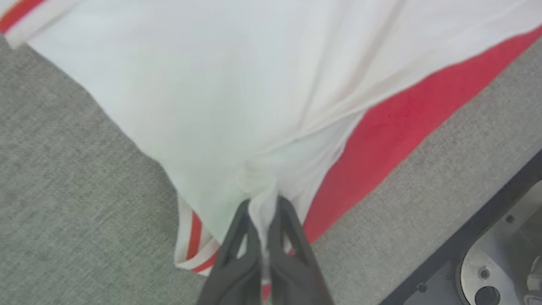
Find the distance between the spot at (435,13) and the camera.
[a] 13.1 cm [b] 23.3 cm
a
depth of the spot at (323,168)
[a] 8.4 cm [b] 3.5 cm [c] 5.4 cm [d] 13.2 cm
d
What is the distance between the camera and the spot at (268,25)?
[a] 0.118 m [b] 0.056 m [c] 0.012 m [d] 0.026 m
a
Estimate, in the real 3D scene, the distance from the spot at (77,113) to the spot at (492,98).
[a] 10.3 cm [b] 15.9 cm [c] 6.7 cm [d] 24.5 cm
b
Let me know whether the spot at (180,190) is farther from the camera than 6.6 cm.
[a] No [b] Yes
b
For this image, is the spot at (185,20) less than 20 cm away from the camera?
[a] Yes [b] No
a
